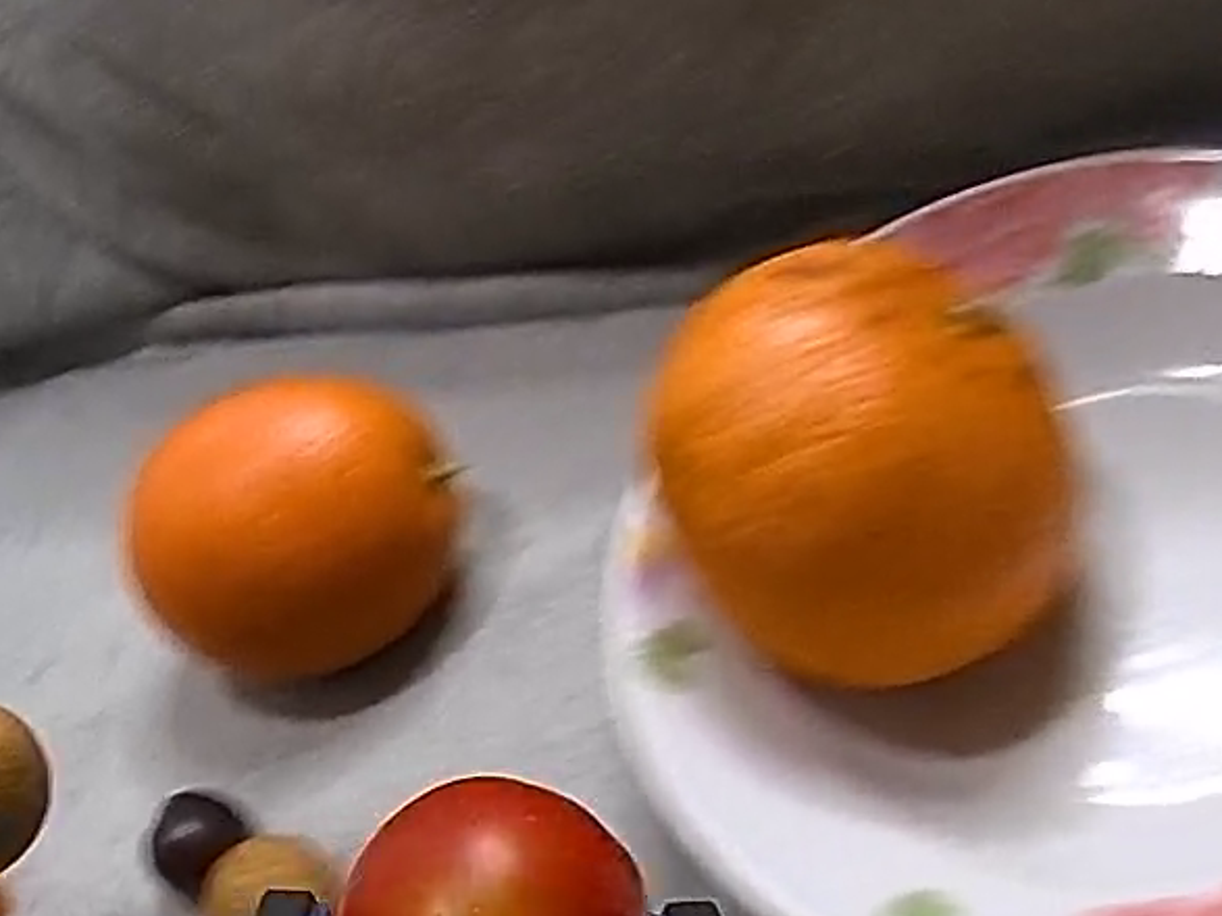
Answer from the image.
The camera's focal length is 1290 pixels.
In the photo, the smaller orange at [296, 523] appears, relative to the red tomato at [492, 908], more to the left.
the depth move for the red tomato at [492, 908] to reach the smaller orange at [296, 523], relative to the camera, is farther
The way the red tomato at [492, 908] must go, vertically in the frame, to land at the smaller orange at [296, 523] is up.
